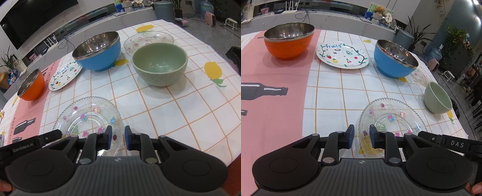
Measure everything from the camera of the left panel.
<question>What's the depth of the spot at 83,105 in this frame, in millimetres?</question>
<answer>approx. 227 mm</answer>
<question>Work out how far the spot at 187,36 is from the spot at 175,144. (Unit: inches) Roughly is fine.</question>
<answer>approx. 15 in</answer>
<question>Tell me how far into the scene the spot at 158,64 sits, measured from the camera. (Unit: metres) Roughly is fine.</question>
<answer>approx. 0.21 m</answer>
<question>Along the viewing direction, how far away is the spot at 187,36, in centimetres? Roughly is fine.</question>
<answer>approx. 28 cm</answer>
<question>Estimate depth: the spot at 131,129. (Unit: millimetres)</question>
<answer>approx. 173 mm</answer>
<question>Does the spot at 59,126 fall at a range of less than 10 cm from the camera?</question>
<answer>nope</answer>
